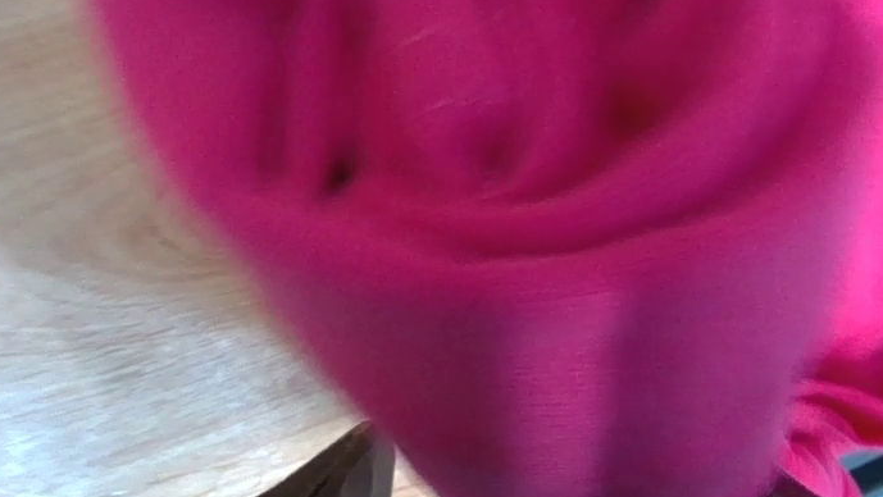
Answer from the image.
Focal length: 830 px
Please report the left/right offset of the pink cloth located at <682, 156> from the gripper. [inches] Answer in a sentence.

To line the gripper up with the pink cloth located at <682, 156>, it needs to move 0.6 inches right.

